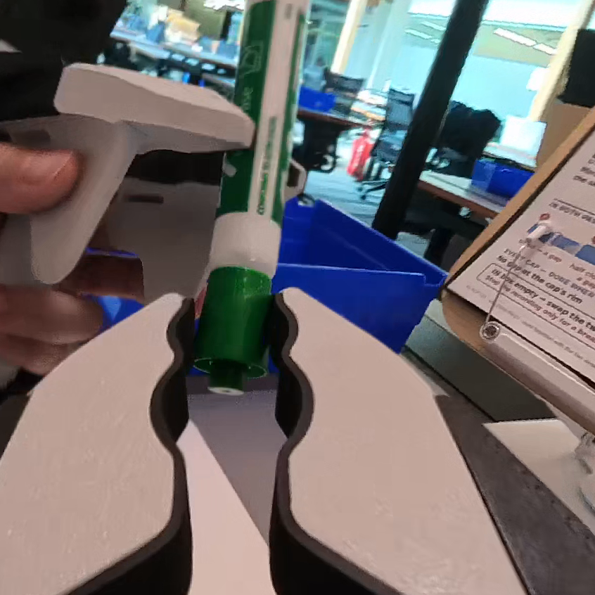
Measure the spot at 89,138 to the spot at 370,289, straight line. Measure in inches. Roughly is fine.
~13 in
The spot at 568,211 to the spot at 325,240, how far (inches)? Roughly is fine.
They're about 11 in apart.
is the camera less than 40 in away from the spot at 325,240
Yes.
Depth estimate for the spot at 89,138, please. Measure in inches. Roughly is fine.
It's roughly 6 in from the lens.
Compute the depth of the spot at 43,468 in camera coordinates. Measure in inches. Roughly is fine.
Close to 3 in.
